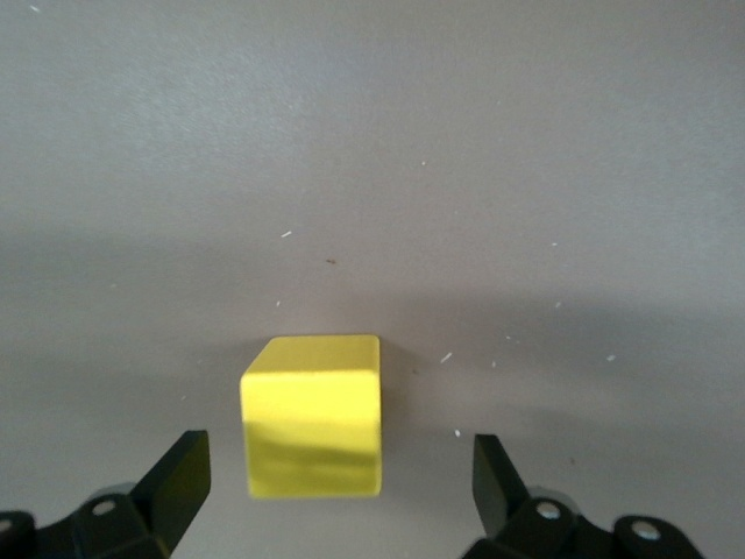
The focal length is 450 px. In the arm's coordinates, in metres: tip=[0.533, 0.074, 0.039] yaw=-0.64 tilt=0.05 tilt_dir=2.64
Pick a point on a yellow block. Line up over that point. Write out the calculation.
Yellow block: at (312, 416)
Going straight down, the gripper lands at: (345, 445)
Offset right in the image ≈ -0.011 m
Offset up in the image ≈ 0.013 m
Image right, in the arm's axes = (cos(yaw), sin(yaw)) = (cos(-0.64), sin(-0.64)) = (0.802, -0.597)
Image up, in the arm's axes = (-sin(yaw), cos(yaw)) = (0.597, 0.802)
Move = offset right × image right + offset up × image up = -0.011 × (0.802, -0.597) + 0.013 × (0.597, 0.802) = (-0.001, 0.017) m
Target = tip + move = (0.533, 0.074) + (-0.001, 0.017) = (0.532, 0.091) m
Distance to move = √((-0.001)² + 0.017²) = 0.017 m
Lined up before the move (within 0.02 m)? 0.017 < 0.02, so yes
